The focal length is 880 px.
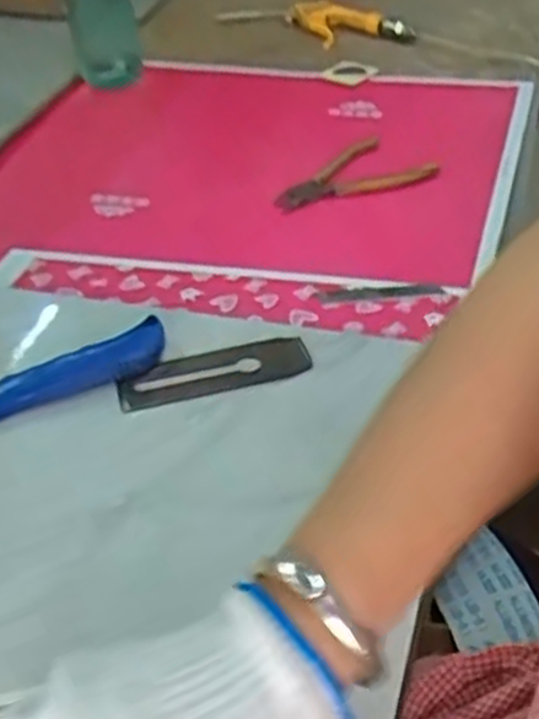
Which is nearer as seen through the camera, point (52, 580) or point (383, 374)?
point (52, 580)

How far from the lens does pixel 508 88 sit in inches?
38.70

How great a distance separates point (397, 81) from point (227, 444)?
1.987 ft

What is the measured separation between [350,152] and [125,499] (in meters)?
0.48

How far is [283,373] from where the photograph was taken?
0.61 metres

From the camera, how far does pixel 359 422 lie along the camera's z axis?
58.5 cm

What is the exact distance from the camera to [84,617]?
0.47 m

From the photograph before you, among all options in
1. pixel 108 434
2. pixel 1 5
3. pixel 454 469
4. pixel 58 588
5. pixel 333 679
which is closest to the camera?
pixel 333 679

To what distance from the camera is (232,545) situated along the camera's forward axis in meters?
0.50

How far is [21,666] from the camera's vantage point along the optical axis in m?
0.45

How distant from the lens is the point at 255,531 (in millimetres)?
508

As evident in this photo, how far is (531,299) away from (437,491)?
3.38 inches

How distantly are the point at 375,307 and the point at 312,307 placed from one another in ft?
0.16

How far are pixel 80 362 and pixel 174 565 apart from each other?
0.17m

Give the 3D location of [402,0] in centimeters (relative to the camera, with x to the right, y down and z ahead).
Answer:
(17.3, -45.7, 118.6)

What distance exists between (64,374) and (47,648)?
0.20 m

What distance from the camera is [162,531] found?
515mm

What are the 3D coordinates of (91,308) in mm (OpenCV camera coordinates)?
(-138, -38, 711)

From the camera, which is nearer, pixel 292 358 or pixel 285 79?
pixel 292 358

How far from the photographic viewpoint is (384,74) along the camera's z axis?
1.04 meters

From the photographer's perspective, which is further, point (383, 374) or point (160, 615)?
point (383, 374)

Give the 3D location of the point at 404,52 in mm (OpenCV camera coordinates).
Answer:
(162, -362, 1088)

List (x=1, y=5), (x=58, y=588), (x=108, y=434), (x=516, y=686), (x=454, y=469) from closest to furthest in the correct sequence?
1. (x=454, y=469)
2. (x=516, y=686)
3. (x=58, y=588)
4. (x=108, y=434)
5. (x=1, y=5)
